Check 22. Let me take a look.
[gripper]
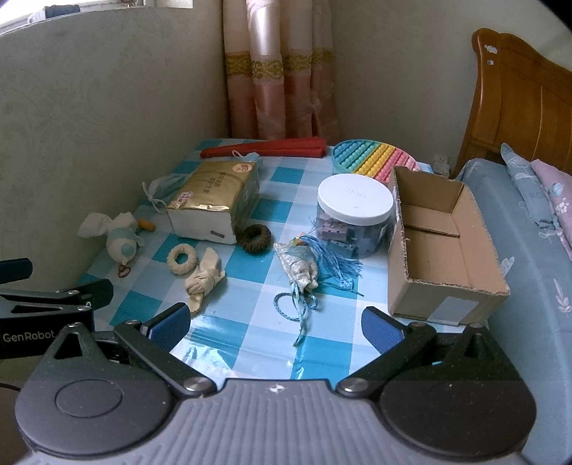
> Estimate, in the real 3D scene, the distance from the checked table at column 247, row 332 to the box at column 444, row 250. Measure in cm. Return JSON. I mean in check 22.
{"value_cm": 28.7}
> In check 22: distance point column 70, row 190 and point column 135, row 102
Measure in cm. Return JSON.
{"value_cm": 18.9}
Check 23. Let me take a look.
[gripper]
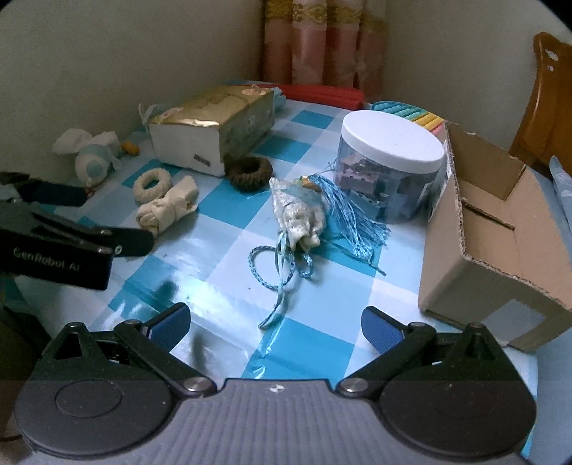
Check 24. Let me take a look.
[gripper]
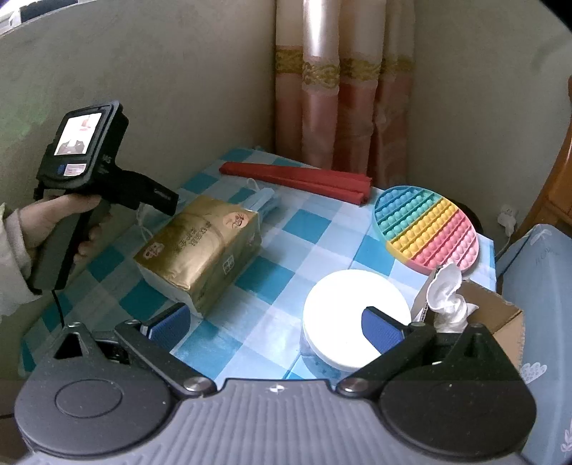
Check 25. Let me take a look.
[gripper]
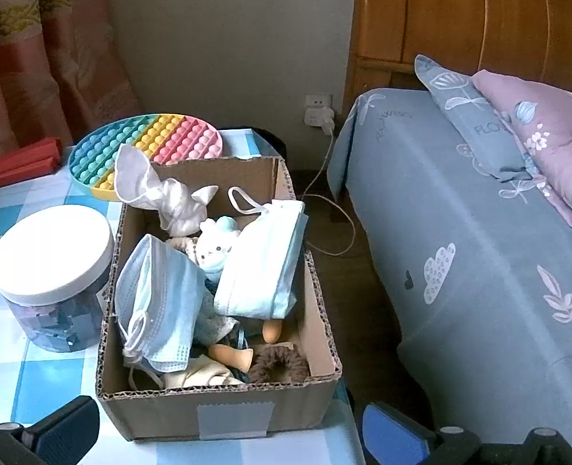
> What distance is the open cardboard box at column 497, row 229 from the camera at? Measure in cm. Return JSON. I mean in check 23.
{"value_cm": 22.1}
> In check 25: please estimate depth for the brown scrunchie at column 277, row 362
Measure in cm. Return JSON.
{"value_cm": 27.0}
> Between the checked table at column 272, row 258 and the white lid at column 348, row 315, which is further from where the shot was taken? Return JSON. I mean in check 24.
{"value": "checked table"}
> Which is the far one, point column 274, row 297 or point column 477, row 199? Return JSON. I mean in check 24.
{"value": "point column 477, row 199"}
